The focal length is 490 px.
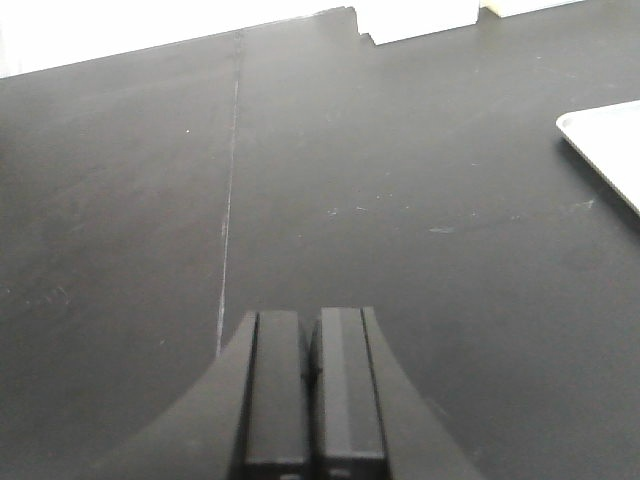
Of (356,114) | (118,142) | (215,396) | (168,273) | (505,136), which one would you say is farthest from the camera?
(118,142)

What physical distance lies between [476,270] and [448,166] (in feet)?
0.373

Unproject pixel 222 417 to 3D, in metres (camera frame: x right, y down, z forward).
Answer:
(-0.013, 0.030, 0.076)

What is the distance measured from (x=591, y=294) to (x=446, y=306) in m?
0.076

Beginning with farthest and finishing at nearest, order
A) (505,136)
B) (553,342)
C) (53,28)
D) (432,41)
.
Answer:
(53,28) > (432,41) > (505,136) > (553,342)

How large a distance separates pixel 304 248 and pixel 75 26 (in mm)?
632

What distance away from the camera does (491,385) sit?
24.0cm

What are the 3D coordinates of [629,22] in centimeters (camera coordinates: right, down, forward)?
(35.1, -21.7, 54.4)

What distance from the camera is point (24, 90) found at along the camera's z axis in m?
0.717

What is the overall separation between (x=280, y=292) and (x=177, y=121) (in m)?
0.306

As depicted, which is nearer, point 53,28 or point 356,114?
point 356,114

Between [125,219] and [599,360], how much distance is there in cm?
34.4

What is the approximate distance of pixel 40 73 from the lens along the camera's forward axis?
30.43 inches

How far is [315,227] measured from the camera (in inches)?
14.04

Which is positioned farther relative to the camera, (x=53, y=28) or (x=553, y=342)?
(x=53, y=28)

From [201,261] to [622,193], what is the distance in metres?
0.280

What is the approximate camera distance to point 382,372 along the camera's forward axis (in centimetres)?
9.0

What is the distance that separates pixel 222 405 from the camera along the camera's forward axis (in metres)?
0.079

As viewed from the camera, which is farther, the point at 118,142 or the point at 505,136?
the point at 118,142

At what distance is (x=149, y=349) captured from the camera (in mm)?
294

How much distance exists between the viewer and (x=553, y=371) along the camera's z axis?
24.0cm

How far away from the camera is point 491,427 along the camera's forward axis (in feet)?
0.736

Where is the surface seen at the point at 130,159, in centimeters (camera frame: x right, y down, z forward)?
(-17.9, -6.0, 49.3)
